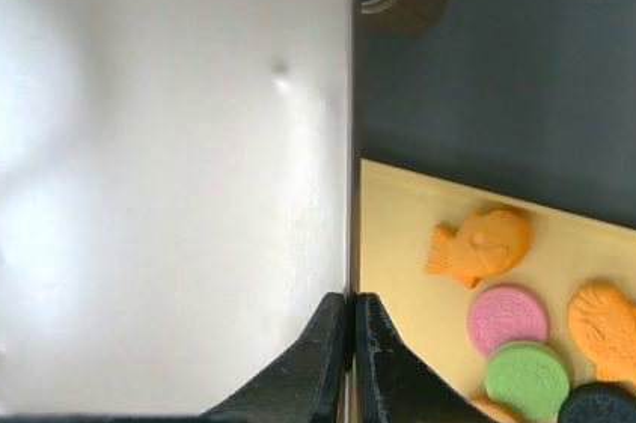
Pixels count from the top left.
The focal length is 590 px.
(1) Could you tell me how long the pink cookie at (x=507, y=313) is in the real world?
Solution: Roughly 1.7 in.
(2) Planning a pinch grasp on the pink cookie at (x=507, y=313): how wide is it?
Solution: Around 1.2 in, I'd say.
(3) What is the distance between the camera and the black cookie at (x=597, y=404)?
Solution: 11.7 in, roughly.
